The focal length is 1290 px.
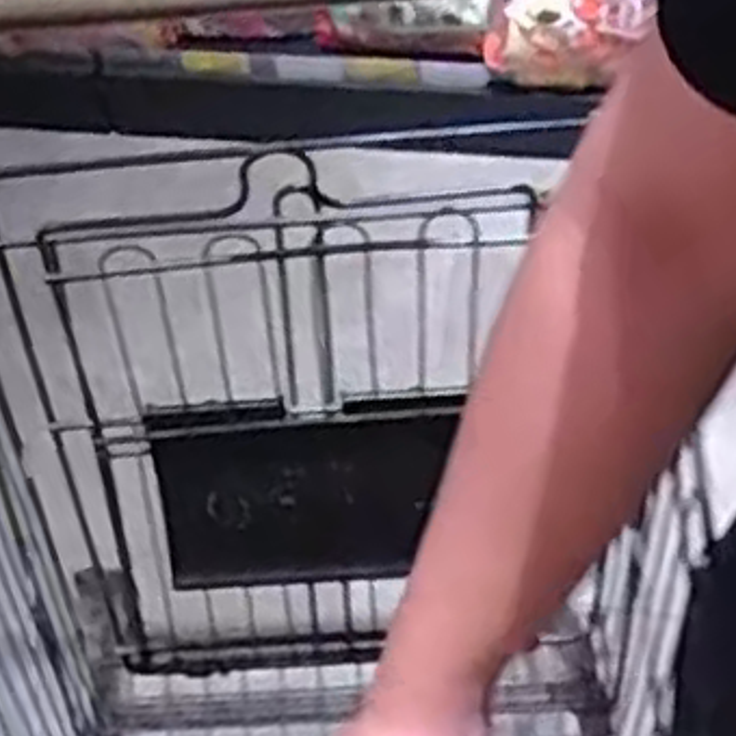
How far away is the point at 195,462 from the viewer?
0.85 metres

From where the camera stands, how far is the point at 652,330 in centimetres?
46.8

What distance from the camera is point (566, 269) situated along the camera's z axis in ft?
1.56

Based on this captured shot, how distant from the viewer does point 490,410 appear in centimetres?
51.1

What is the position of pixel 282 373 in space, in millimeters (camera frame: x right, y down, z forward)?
(-55, 3, 815)

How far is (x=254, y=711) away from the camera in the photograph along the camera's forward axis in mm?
970

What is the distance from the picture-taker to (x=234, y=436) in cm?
84.6

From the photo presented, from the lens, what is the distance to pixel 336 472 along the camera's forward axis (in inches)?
34.61

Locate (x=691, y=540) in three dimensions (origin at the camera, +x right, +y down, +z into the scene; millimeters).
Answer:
(168, 89, 701)

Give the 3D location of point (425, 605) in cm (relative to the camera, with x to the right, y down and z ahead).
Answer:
(2.3, 10.0, 55.7)

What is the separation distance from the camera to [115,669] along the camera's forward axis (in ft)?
3.17

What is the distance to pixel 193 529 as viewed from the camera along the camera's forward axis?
872mm
